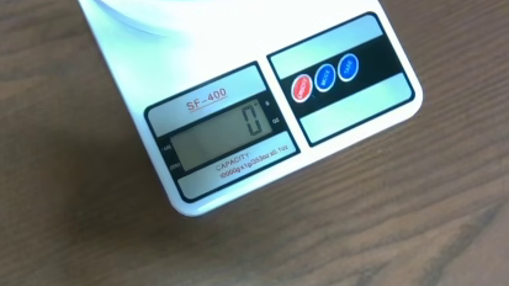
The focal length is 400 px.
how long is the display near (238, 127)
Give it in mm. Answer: 51 mm.
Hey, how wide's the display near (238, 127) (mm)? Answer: 20 mm.
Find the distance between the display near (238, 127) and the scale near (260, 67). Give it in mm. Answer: 36 mm.
